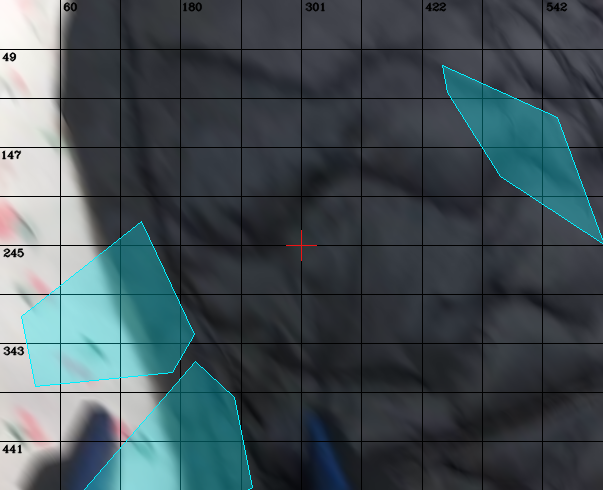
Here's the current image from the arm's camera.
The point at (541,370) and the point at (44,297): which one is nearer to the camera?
The point at (44,297).
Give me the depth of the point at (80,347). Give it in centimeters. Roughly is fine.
Around 12 centimeters.
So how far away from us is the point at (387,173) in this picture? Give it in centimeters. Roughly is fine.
Around 16 centimeters.
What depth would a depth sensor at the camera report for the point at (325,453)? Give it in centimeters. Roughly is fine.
Around 9 centimeters.
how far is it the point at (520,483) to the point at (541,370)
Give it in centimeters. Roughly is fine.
Around 4 centimeters.
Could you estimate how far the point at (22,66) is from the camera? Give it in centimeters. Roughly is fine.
Around 16 centimeters.
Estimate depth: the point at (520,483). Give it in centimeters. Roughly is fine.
Around 13 centimeters.
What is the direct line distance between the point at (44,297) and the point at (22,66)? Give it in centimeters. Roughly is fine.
Around 12 centimeters.
